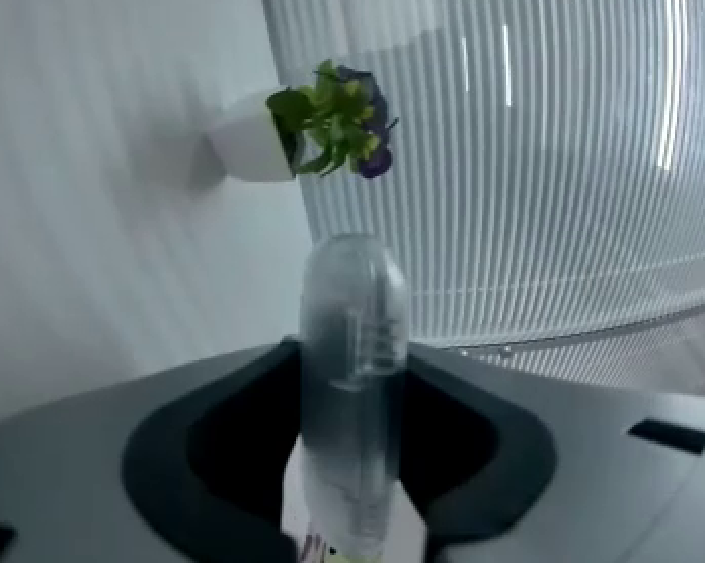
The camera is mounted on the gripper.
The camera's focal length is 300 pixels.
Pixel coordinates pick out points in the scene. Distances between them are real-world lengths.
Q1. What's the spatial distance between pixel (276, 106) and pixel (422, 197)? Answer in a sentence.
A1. The 3D distance between pixel (276, 106) and pixel (422, 197) comes to 33 cm.

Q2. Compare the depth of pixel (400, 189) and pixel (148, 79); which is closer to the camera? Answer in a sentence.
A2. Of the two, pixel (400, 189) and pixel (148, 79), the one nearest the camera is pixel (148, 79).

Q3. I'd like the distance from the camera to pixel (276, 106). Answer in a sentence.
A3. The image puts pixel (276, 106) at a depth of 19 cm.

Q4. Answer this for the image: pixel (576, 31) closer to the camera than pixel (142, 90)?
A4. No

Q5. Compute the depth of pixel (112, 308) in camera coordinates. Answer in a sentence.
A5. Pixel (112, 308) sits 14 cm from the camera.

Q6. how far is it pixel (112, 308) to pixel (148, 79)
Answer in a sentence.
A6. A straight line from pixel (112, 308) to pixel (148, 79) would be 15 cm long.

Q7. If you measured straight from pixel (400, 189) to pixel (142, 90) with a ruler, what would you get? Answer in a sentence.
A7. Taking depth into account, pixel (400, 189) and pixel (142, 90) are 39 cm apart.

